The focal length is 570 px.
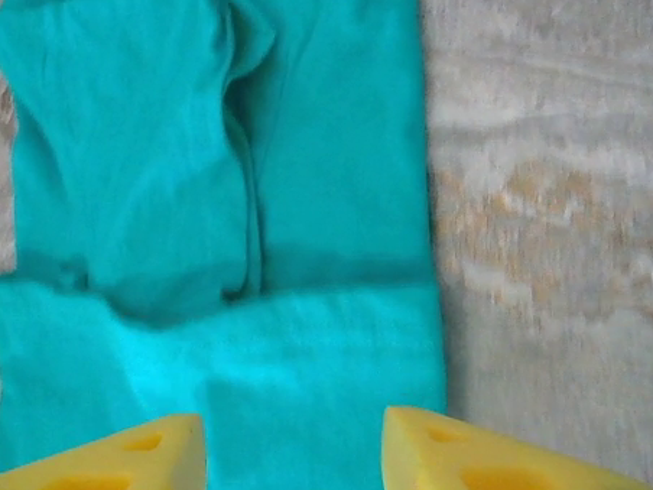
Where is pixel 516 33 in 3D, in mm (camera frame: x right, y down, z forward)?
(60, -67, 181)

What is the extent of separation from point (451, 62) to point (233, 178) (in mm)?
91

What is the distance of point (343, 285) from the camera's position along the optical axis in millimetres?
202

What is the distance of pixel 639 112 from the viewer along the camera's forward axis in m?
0.165

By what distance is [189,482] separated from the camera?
0.272ft

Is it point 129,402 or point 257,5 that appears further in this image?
point 129,402

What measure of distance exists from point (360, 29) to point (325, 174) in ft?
0.176

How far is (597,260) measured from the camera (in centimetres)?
17.0

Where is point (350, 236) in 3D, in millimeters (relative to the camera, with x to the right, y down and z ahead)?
(8, -3, 205)

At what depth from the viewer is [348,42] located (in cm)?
20.5

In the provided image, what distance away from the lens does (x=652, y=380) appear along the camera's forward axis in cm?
16.3

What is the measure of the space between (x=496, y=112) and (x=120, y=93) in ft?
0.567

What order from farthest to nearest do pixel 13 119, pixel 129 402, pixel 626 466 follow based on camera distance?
pixel 13 119 → pixel 129 402 → pixel 626 466

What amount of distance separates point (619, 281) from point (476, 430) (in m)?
0.106

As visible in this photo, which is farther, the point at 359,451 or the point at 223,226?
the point at 223,226

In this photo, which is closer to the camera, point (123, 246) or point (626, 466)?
point (626, 466)

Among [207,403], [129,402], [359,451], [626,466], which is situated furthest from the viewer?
[129,402]

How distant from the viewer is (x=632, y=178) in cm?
16.6

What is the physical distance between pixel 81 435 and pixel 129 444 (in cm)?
21.2

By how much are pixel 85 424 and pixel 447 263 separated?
0.609 ft

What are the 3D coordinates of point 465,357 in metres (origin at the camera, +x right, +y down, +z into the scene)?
(0.045, 0.036, 0.188)

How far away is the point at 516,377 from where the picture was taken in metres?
0.180

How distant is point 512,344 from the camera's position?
7.13 inches
